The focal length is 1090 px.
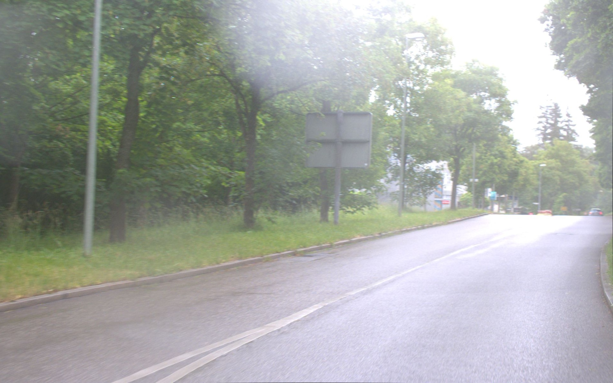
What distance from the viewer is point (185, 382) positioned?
8328 mm

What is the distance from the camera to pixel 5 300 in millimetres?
13171

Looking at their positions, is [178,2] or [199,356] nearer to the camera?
[199,356]

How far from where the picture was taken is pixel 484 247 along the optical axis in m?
29.6

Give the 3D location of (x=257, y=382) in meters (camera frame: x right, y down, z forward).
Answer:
(-0.36, 1.48, 8.40)

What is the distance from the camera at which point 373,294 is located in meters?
15.9

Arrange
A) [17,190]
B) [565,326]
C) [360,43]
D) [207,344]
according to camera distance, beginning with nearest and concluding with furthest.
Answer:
1. [207,344]
2. [565,326]
3. [360,43]
4. [17,190]

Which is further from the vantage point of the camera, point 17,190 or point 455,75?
point 455,75

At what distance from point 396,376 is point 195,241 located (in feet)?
57.3

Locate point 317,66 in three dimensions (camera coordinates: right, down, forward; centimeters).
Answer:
(48, -430, 3896)

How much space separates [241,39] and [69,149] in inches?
549

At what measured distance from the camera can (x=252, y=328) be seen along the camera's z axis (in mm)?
11692

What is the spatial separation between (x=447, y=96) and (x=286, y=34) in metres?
41.9

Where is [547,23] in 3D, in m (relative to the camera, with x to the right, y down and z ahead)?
(8.04, -5.40, 36.25)

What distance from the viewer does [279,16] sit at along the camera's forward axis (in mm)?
23911

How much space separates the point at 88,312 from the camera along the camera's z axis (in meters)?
13.2

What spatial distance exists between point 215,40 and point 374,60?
28.0ft

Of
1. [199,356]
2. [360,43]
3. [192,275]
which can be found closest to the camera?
[199,356]

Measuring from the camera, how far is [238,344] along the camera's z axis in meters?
10.3

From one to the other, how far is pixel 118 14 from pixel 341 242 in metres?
10.9

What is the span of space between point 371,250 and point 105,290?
44.5 feet

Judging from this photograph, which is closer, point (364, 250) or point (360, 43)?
point (364, 250)

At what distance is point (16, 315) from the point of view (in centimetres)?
1263
